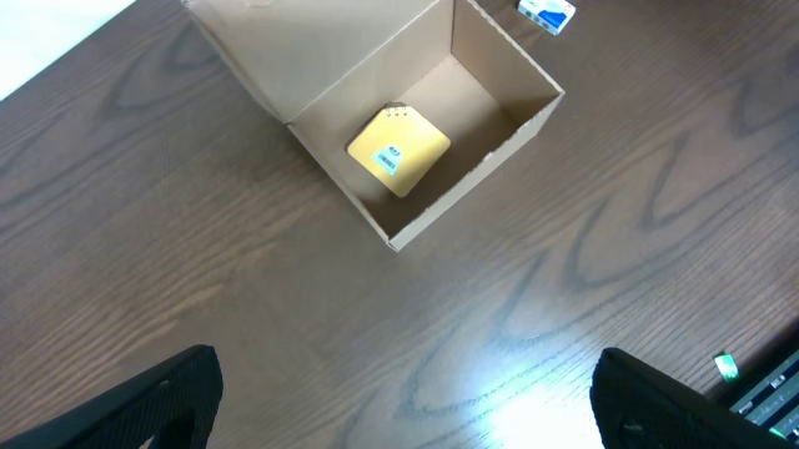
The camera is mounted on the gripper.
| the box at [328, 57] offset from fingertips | 64mm left, 48mm up, 308mm forward |
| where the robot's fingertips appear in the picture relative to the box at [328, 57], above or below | below |
